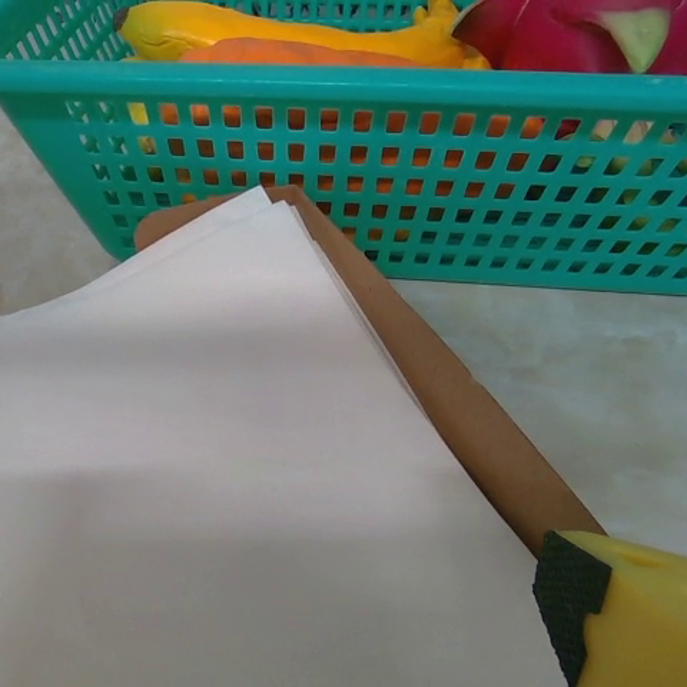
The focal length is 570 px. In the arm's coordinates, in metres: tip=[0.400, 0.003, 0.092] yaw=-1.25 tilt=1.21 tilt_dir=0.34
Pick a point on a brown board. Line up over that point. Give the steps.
Brown board: at (448, 407)
Where the gripper would land: (273, 636)
Error right in the picture ≈ 0.050 m
Error up in the picture ≈ 0.059 m
Picture right, in the arm's axes = (cos(yaw), sin(yaw)) = (cos(-1.25), sin(-1.25)) = (0.315, -0.949)
Picture up, in the arm's axes = (-sin(yaw), cos(yaw)) = (0.949, 0.315)
Move = error right × picture right + error up × picture up = 0.050 × (0.315, -0.949) + 0.059 × (0.949, 0.315) = (0.072, -0.029) m
Goal = tip + move = (0.400, 0.003) + (0.072, -0.029) = (0.472, -0.026) m
Distance to move = √(0.072² + (-0.029)²) = 0.078 m
Lined up to begin with (within 0.02 m)? 0.078 ≥ 0.02, so no
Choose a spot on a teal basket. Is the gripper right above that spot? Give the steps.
Teal basket: at (408, 156)
Where the gripper would land: (273, 636)
Error right in the picture ≈ 0.048 m
Error up in the picture ≈ 0.138 m
Picture right, in the arm's axes = (cos(yaw), sin(yaw)) = (cos(-1.25), sin(-1.25)) = (0.315, -0.949)
Picture up, in the arm's axes = (-sin(yaw), cos(yaw)) = (0.949, 0.315)
Move = error right × picture right + error up × picture up = 0.048 × (0.315, -0.949) + 0.138 × (0.949, 0.315) = (0.146, -0.002) m
Goal = tip + move = (0.400, 0.003) + (0.146, -0.002) = (0.546, 0.001) m
Distance to move = √(0.146² + (-0.002)²) = 0.146 m
Lined up (within 0.02 m)? 0.146 ≥ 0.02, so no
